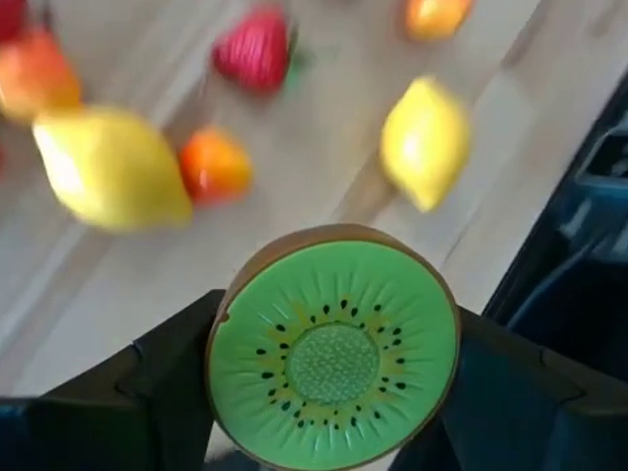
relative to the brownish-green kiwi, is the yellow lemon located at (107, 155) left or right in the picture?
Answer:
left
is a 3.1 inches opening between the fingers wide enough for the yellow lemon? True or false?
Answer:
true
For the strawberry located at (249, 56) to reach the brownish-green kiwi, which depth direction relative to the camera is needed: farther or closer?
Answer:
closer
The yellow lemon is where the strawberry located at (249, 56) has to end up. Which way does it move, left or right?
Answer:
left
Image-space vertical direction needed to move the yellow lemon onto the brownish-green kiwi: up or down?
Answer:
down
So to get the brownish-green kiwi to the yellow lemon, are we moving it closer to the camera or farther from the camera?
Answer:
farther
